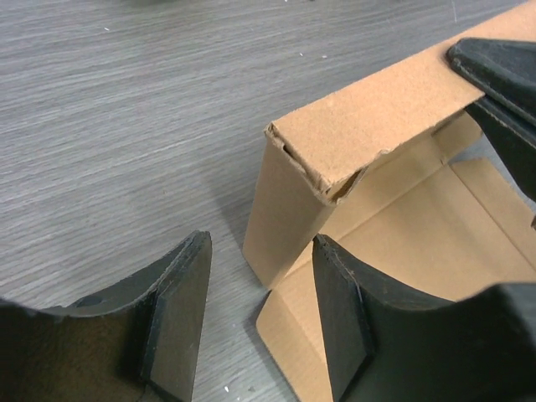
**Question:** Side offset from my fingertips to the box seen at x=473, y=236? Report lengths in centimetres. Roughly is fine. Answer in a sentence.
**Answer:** The side-to-side move that centers the gripper on the box seen at x=473, y=236 is 17 centimetres to the right.

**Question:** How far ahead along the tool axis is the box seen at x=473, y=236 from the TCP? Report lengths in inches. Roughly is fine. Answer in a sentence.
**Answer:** Moving straight along its axis, the tool tip reaches the level of the box seen at x=473, y=236 after 3 inches.

